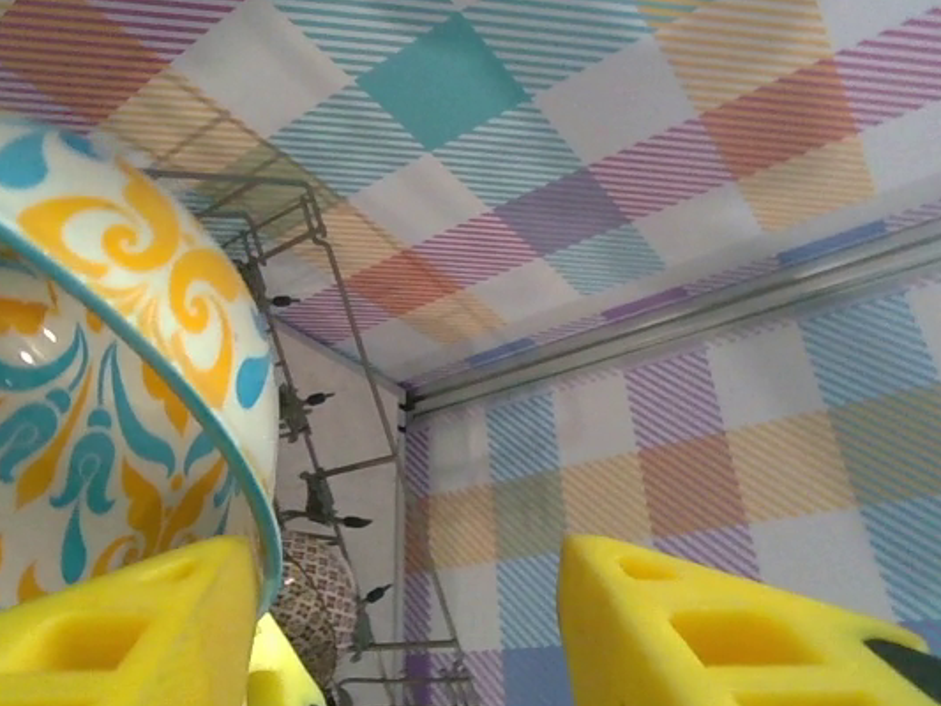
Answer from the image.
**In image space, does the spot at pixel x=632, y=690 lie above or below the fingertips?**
below

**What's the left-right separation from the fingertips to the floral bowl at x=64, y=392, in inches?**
3.1 inches to the left

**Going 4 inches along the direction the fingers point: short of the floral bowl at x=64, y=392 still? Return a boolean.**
false

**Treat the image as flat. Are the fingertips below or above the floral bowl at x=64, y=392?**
below

